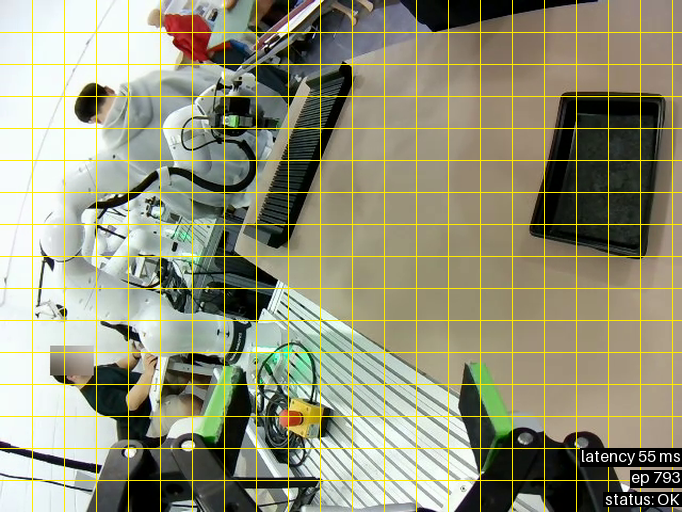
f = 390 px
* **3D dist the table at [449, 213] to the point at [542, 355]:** 0.244 meters
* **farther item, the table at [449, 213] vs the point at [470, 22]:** The point at [470, 22]
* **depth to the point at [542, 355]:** 0.364 meters
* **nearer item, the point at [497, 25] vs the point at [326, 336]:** The point at [497, 25]
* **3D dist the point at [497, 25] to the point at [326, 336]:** 0.766 meters
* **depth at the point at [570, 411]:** 0.318 meters
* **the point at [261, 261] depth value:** 0.965 meters
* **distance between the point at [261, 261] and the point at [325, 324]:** 0.229 meters
